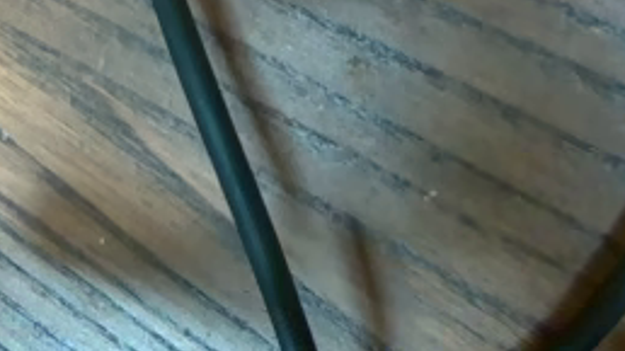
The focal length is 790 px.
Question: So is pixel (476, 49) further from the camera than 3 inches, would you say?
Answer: Yes

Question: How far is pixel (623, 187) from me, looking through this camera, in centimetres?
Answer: Roughly 10.0 centimetres.

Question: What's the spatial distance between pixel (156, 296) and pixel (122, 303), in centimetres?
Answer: I'd say 0.6 centimetres.

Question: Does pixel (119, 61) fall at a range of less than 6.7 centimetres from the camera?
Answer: No

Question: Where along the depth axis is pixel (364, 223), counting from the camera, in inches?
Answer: Around 4.2 inches.

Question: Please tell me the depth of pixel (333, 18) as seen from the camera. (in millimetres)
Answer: 101 millimetres or so.

